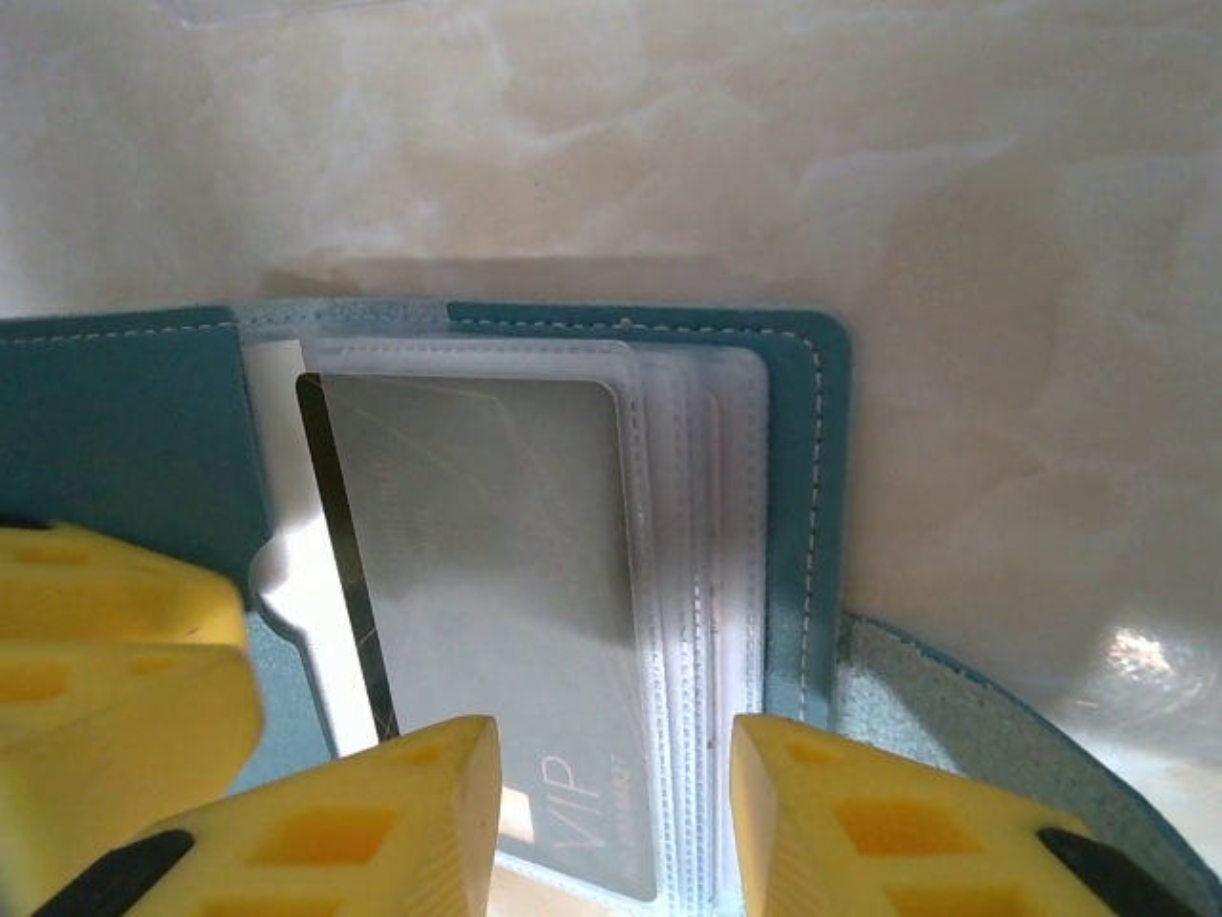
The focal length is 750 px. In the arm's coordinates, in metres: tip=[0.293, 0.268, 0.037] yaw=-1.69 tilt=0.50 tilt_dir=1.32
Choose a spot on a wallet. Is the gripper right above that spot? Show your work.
Wallet: at (558, 520)
Where the gripper would land: (667, 680)
Offset right in the picture ≈ -0.017 m
Offset up in the picture ≈ 0.022 m
Picture right, in the arm's axes = (cos(yaw), sin(yaw)) = (cos(-1.69), sin(-1.69)) = (-0.119, -0.993)
Picture up, in the arm's axes = (-sin(yaw), cos(yaw)) = (0.993, -0.119)
Move = offset right · picture right + offset up · picture up = -0.017 · (-0.119, -0.993) + 0.022 · (0.993, -0.119) = (0.024, 0.014) m
Target = tip + move = (0.293, 0.268) + (0.024, 0.014) = (0.317, 0.282) m
Length of the move = √(0.024² + 0.014²) = 0.028 m
Lined up (within 0.02 m)? 0.028 ≥ 0.02, so no
